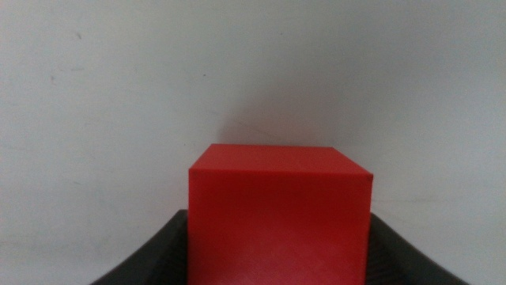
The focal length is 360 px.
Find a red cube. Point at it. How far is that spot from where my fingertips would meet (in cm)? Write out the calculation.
Where the fingertips would meet: pixel (269, 240), depth ≈ 11.9 cm
Red cube: pixel (280, 205), depth ≈ 9.7 cm
Ahead = object depth − fingertip depth = 9.7 − 11.9 = -2.2 cm
Right of the fingertips ≈ 0.1 cm
Down from the fingertips ≈ -1.5 cm
Distance = √(ahead² + right² + down²) = √((-2.2)² + 0.1² + (-1.5)²) = 2.7 cm
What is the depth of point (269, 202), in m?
0.10
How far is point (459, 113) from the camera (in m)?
0.15
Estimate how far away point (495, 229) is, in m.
0.16
